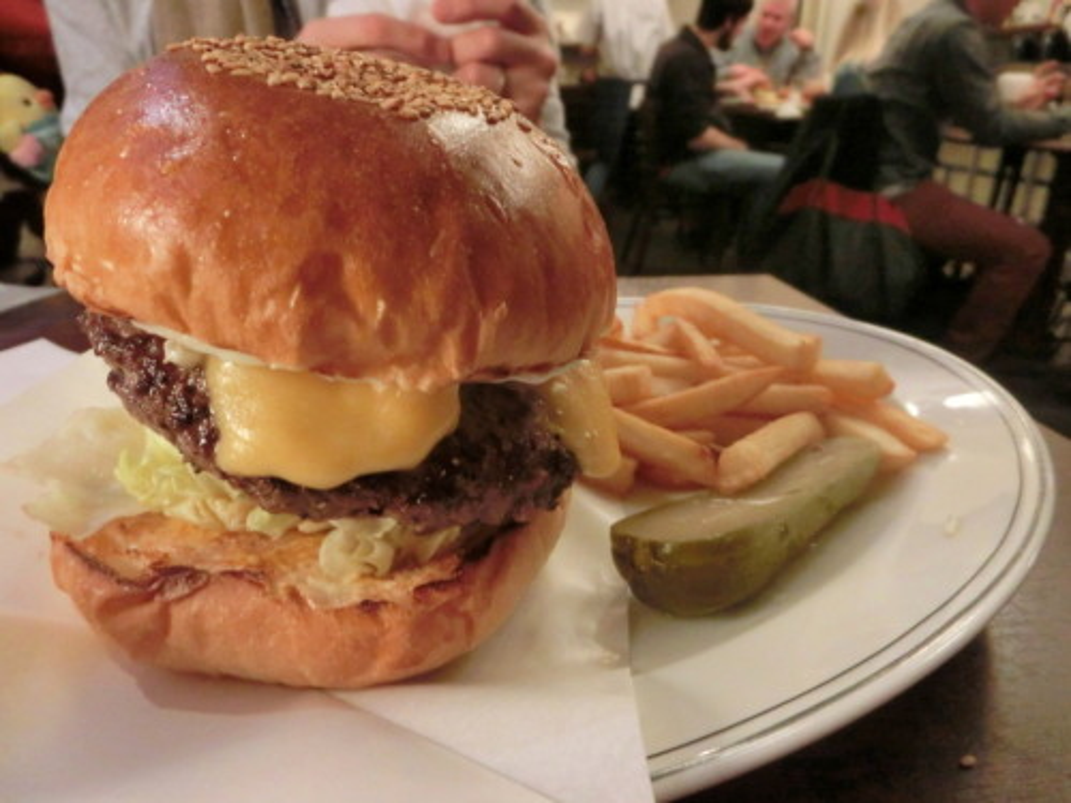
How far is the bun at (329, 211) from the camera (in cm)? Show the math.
Opposite edges: (56, 161), (616, 265)
Physical span ~ 11.0 cm
Apparent span = sqrt((616 - 56)**2 + (265 - 161)**2) = 570 px
Focal length ~ 740 px
Depth = focal length * physical span / apparent span = 740 * 11.0 / 570 = 14.3 cm
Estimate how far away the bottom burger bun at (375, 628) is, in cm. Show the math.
Opposite edges: (48, 558), (561, 535)
Physical span ~ 10.7 cm
Apparent span = sqrt((561 - 48)**2 + (558 - 535)**2) = 514 px
Depth = focal length * physical span / apparent span = 740 * 10.7 / 514 = 15.4 cm
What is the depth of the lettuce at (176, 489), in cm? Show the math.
Opposite edges: (13, 461), (462, 534)
Physical span ~ 8.9 cm
Apparent span = sqrt((462 - 13)**2 + (534 - 461)**2) = 455 px
Depth = focal length * physical span / apparent span = 740 * 8.9 / 455 = 14.5 cm
